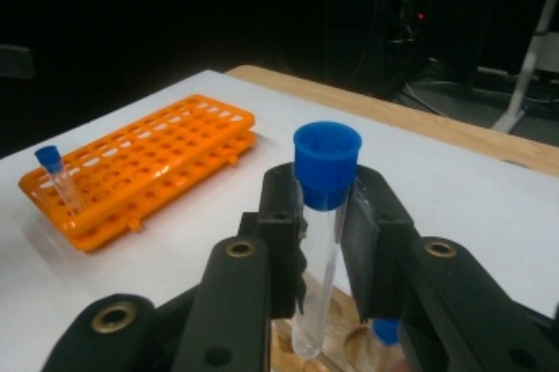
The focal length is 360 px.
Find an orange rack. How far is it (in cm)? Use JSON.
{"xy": [134, 168], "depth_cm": 36.8}
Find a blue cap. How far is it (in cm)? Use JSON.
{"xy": [326, 141], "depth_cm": 7.5}
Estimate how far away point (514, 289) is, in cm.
27.8
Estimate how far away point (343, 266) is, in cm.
30.7
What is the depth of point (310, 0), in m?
1.550
